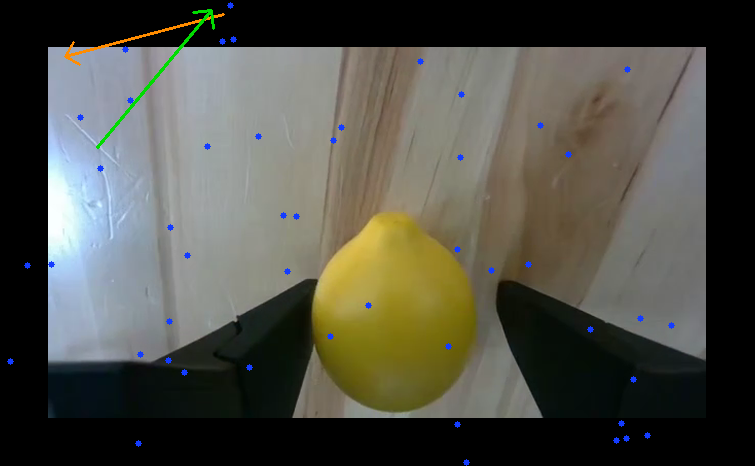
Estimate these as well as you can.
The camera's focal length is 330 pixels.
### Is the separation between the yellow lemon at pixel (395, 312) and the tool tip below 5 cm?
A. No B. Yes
B

